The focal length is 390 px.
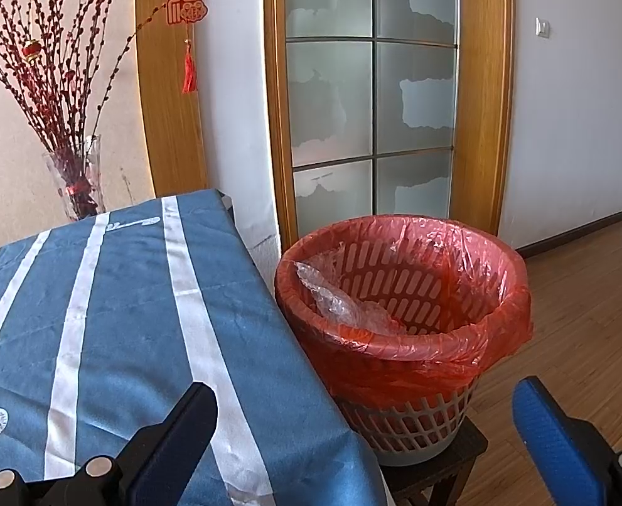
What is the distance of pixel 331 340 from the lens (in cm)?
32.7

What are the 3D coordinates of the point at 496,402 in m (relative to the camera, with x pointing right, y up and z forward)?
(0.586, -0.482, 1.075)

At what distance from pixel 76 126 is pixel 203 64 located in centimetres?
45.4

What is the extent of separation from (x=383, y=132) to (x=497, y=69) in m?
0.568

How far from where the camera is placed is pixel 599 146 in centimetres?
177.8

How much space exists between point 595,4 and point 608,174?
44.26 inches

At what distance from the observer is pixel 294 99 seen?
1.386 metres

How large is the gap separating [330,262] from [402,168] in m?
1.296

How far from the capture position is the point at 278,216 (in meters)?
1.226

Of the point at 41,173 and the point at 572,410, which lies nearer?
the point at 41,173

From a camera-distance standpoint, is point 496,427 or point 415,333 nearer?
point 415,333

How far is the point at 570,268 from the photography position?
1.749m

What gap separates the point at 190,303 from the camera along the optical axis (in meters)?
0.369

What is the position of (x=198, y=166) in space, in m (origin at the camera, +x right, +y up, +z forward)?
(-0.324, 0.247, 1.052)

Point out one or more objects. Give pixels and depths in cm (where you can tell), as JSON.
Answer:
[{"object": "small dark stool", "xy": [449, 471], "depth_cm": 47.0}, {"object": "bin", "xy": [404, 333]}, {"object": "thin red bag", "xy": [429, 363], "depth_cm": 30.1}]

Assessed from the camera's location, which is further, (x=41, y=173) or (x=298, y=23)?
(x=298, y=23)

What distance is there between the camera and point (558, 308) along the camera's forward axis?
1460 mm

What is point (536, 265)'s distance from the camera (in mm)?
1792
